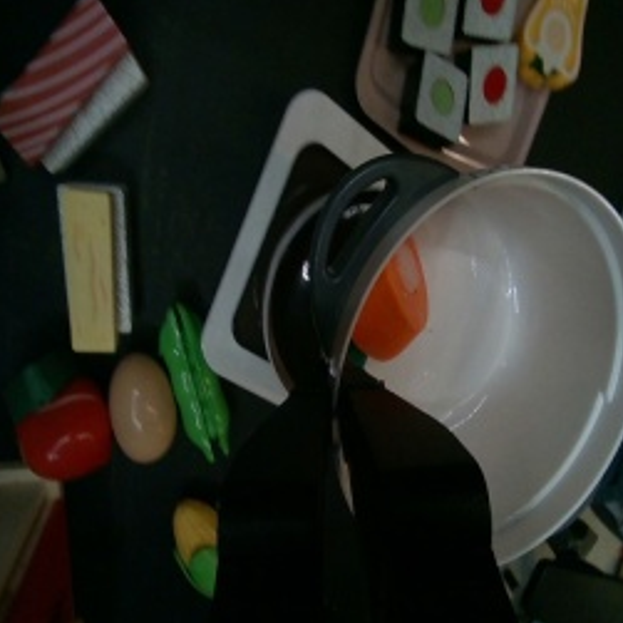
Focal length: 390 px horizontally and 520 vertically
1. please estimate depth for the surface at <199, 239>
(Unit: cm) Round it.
27
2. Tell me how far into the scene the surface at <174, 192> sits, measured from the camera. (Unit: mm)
259
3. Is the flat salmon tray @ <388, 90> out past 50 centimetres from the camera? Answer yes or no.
no
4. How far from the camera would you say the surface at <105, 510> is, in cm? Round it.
30
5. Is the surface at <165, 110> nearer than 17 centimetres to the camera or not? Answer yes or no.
no
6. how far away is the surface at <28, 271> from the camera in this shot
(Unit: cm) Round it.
25
